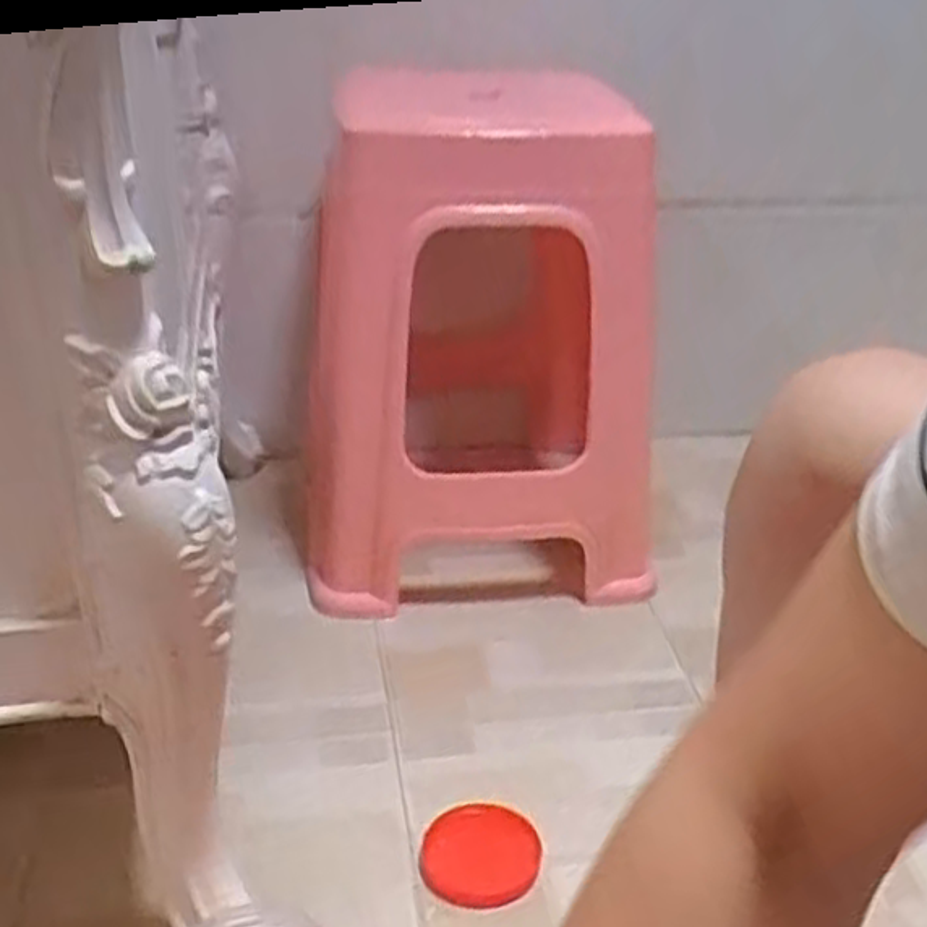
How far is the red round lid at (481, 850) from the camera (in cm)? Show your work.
Opposite edges: (418, 856), (542, 856)
Physical size ≈ 10.0 cm
Size in pixels = 542 − 418 = 124 px
Focal length ≈ 1100 px
Distance = focal length × physical size ÷ size in pixels = 1100 × 10.0 ÷ 124 = 88.7 cm
